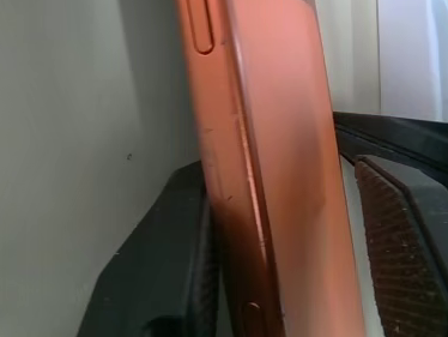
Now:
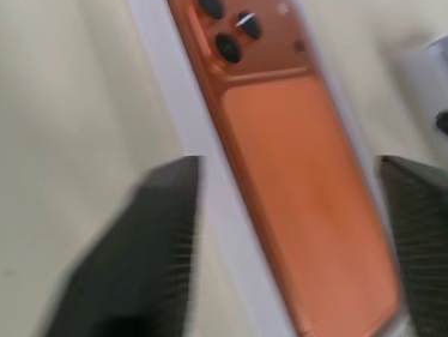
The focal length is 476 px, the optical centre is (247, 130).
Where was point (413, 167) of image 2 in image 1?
on the gripper
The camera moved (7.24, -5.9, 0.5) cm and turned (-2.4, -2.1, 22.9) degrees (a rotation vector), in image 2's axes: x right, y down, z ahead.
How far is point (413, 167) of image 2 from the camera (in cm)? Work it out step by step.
In image 1: it moves with the camera, so can't triangulate
Estimated depth ≈ 9.4 cm
